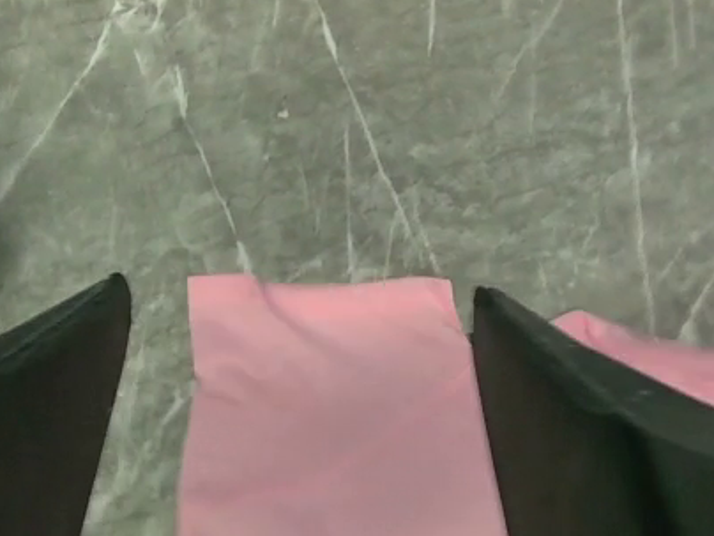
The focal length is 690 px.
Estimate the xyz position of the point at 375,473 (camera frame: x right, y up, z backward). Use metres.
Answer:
(0.009, -0.109, -0.378)

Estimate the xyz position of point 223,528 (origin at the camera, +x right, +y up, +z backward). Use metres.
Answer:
(-0.067, -0.129, -0.351)

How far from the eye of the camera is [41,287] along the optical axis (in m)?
0.347

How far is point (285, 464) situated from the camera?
1.200ft

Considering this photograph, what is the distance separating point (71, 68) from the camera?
0.372 meters

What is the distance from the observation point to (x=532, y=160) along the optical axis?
44.5 cm

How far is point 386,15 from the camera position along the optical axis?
0.436 m

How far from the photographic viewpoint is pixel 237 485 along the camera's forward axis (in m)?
0.357

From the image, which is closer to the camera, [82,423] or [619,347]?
[82,423]

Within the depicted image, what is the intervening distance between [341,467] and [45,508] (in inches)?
10.89

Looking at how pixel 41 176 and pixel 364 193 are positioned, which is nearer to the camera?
pixel 41 176

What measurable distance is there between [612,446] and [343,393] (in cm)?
30.7

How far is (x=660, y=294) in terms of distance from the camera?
452 millimetres

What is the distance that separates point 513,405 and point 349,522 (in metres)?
0.273

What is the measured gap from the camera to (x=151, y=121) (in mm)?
379

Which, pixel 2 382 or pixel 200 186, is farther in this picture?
pixel 200 186

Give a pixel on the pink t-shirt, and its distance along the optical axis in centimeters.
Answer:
(331, 460), 37.3 centimeters

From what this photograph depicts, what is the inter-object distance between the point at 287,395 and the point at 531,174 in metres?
0.207
